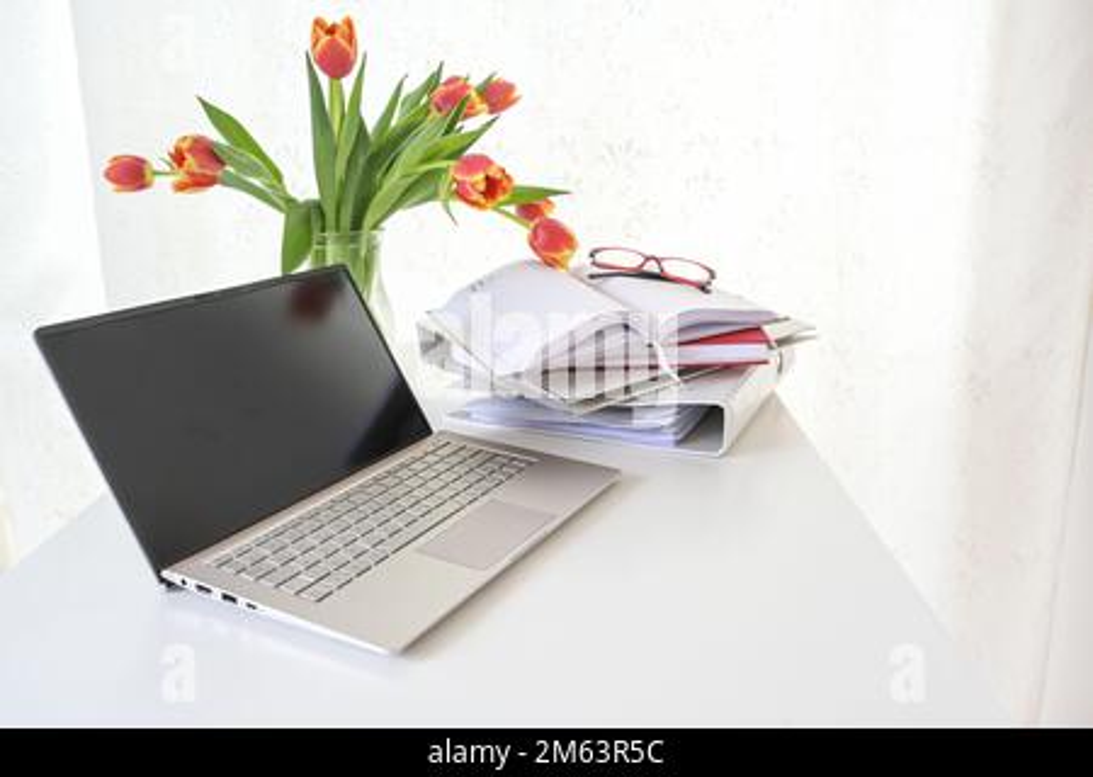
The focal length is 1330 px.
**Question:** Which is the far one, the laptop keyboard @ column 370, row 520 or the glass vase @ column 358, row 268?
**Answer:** The glass vase

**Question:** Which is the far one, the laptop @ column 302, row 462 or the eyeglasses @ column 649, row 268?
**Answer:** The eyeglasses

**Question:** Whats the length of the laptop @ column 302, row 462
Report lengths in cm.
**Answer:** About 39.0 cm

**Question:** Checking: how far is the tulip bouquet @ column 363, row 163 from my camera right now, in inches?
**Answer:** About 47.9 in

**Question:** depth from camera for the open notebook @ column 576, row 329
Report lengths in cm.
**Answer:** About 111.6 cm

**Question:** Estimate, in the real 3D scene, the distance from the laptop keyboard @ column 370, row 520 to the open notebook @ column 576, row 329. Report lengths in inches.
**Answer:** About 10.1 in

